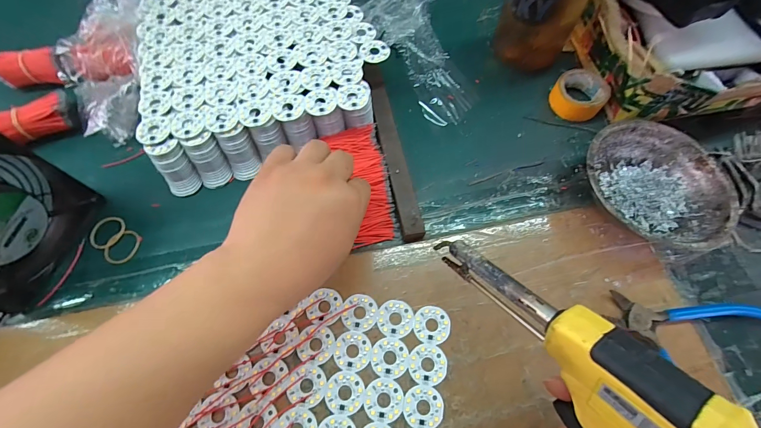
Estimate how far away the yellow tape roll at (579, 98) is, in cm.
37.8
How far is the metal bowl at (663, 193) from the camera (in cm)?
32.1
